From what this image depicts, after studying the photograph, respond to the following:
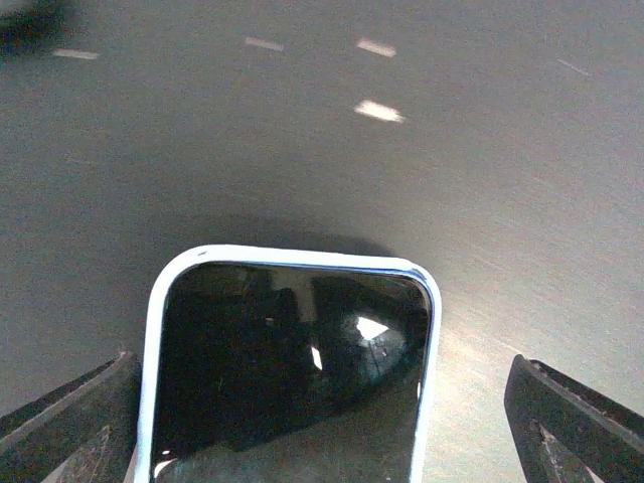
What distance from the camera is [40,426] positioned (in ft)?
0.208

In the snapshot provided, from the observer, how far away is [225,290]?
9.7 centimetres

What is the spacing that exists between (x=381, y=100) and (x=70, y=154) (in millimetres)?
82

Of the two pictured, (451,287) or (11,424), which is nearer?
(11,424)

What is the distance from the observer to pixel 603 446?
62 mm

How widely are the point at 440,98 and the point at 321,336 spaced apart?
76mm

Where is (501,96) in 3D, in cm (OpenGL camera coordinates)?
(5.4, 4.5, -11.8)

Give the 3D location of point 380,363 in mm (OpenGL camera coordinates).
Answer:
(16, -32, -107)

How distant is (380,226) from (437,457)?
0.076m

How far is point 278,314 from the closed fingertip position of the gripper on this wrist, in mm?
20

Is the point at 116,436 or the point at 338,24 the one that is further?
the point at 338,24

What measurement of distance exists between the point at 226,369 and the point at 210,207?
4.2 centimetres

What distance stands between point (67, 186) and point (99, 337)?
3.9 centimetres

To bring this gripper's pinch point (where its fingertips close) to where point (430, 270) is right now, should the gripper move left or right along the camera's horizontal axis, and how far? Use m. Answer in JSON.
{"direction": "right", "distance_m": 0.032}

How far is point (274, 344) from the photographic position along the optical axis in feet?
0.331

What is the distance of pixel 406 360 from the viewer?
0.109 m

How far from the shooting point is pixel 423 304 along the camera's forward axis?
0.110 m

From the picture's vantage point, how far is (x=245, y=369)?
99mm

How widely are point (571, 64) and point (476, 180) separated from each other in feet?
0.159

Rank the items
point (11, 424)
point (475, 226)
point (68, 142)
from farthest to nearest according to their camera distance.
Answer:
point (475, 226)
point (68, 142)
point (11, 424)

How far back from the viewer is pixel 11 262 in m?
0.095

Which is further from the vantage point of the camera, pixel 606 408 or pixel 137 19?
pixel 137 19

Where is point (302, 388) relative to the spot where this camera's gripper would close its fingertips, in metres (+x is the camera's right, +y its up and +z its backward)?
(-0.006, -0.005, -0.007)

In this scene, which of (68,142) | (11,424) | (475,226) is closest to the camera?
(11,424)

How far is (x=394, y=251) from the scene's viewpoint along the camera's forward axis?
0.115 m

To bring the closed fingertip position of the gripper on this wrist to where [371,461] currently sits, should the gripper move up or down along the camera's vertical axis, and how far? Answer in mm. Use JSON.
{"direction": "down", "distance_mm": 27}

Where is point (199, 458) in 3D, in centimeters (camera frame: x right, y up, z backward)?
(-3.0, -5.2, -9.5)
